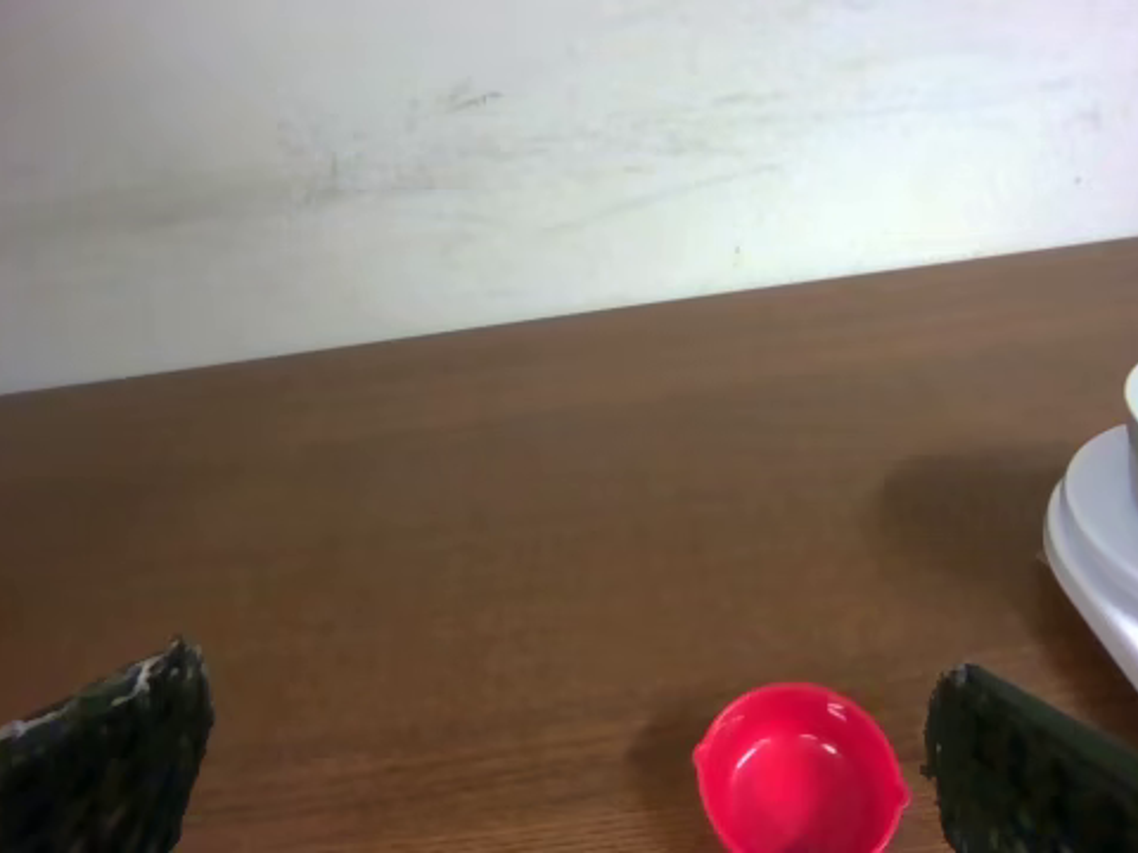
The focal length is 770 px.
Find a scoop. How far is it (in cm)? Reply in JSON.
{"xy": [800, 778], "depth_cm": 24.4}
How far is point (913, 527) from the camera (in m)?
0.356
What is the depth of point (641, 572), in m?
0.355
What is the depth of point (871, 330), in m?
0.531
